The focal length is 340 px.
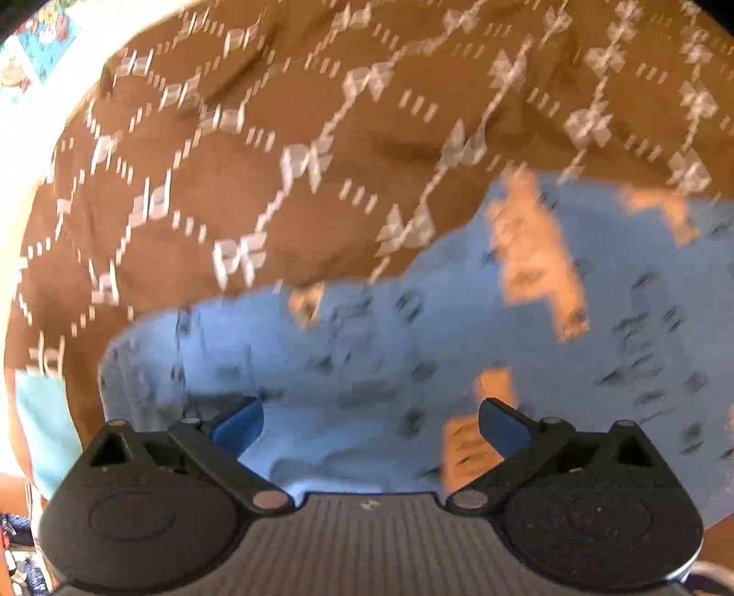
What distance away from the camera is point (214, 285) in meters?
0.165

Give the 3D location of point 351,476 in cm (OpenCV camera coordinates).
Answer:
(-0.9, 7.5, 14.9)

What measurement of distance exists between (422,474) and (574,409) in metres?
0.075

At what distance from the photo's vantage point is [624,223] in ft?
0.428

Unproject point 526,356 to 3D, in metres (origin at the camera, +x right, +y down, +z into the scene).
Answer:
(0.069, 0.017, 0.140)

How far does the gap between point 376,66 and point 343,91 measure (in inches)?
1.15

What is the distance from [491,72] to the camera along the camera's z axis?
6.12 inches

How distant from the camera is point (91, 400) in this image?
14.1cm

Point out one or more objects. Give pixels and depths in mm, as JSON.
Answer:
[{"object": "brown blanket", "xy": [275, 151], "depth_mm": 163}]

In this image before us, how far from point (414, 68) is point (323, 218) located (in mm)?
108

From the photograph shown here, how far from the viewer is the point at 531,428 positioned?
0.088 meters

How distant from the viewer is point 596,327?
0.431 feet

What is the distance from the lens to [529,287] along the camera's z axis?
14.3 cm

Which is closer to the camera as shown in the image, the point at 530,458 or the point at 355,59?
the point at 530,458

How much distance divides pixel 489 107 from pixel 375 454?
0.196 metres

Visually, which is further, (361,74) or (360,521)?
(361,74)

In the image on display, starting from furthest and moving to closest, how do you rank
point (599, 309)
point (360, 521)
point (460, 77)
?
point (460, 77) > point (599, 309) > point (360, 521)

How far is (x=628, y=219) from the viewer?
129mm
